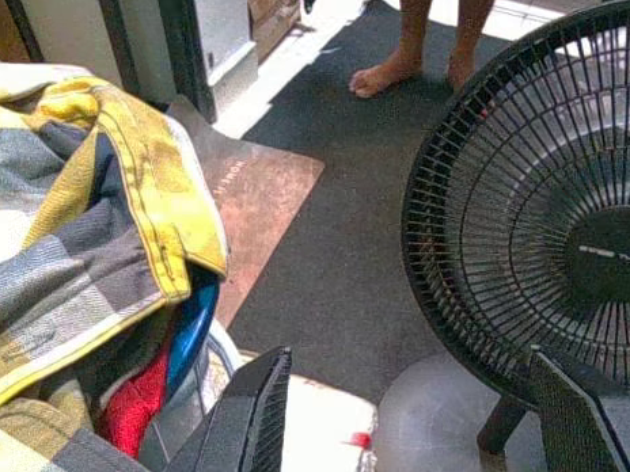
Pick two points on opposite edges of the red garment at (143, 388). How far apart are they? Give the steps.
Physical size: about 1.7 cm
Endpoints: (127, 380), (164, 399)
Size in pixels = sqrt((164 - 127)^2 + (399 - 380)^2) = 42 px
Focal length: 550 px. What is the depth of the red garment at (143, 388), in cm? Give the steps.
Distance from the camera = focal length * physical size / size in pixels = 550 * 1.7 / 42 = 22.3 cm
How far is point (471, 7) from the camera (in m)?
1.11
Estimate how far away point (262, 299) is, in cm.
88.1
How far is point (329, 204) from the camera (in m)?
0.99
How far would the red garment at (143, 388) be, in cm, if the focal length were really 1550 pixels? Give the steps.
Distance from the camera = focal length * physical size / size in pixels = 1550 * 1.7 / 42 = 62.7 cm
